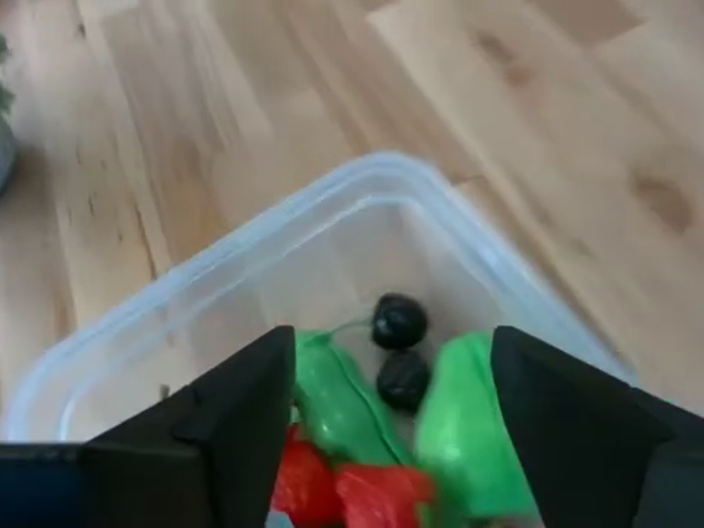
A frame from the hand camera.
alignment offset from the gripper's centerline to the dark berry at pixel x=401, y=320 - 6 mm to the right; 32 mm down
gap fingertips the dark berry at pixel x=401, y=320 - 87 mm
